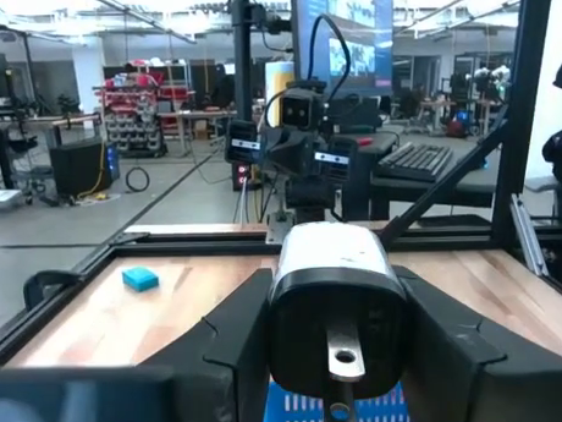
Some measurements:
Query: Is the camera closer to pixel (166, 196) than to the white adapter located at (336, 278)? Format: JSON
Result: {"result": false}
Query: Is the camera closer to pixel (181, 91) than to pixel (496, 365)? Format: JSON
Result: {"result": false}
Query: Is the camera closer to pixel (109, 70) than to pixel (62, 215)? Format: JSON
Result: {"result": false}
Query: Is the camera closer to pixel (533, 80) than to pixel (60, 207)? Format: JSON
Result: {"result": true}
Query: Determine the distance from pixel (62, 215) to the white adapter located at (336, 278). Use feet. Format: JSON
Result: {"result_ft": 13.0}
